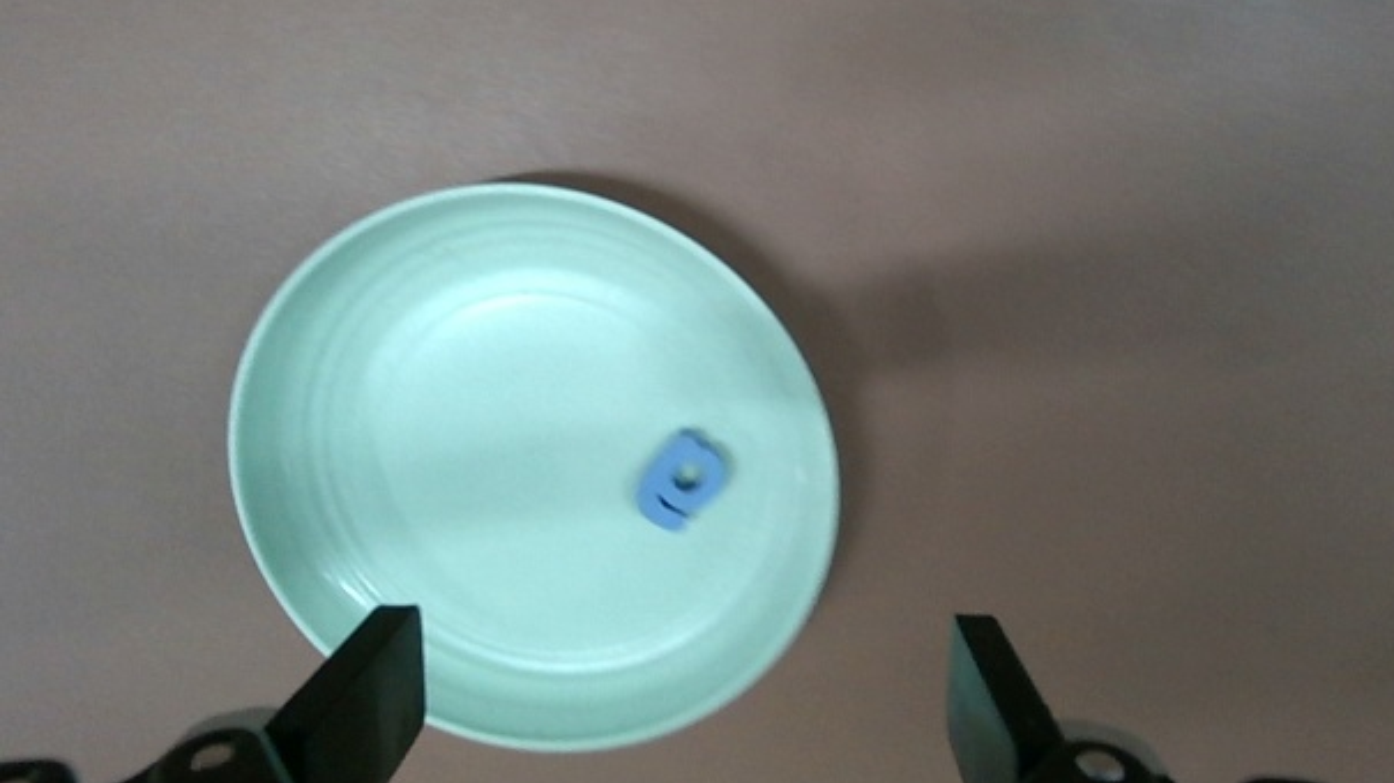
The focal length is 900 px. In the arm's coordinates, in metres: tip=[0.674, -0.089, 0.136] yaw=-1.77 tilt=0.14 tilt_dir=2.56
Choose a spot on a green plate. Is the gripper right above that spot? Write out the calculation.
Green plate: pixel (468, 378)
Going straight down, the gripper lands at: (735, 415)
Offset right in the picture ≈ -0.091 m
Offset up in the picture ≈ 0.012 m
Picture right, in the arm's axes = (cos(yaw), sin(yaw)) = (cos(-1.77), sin(-1.77)) = (-0.198, -0.980)
Picture up, in the arm's axes = (-sin(yaw), cos(yaw)) = (0.980, -0.198)
Move = offset right * picture right + offset up * picture up = -0.091 * (-0.198, -0.980) + 0.012 * (0.980, -0.198) = (0.030, 0.087) m
New position = tip + move = (0.674, -0.089) + (0.030, 0.087) = (0.704, -0.002) m
Distance to move = sqrt(0.030^2 + 0.087^2) = 0.092 m
Lined up (within 0.02 m)? 0.092 >= 0.02, so no
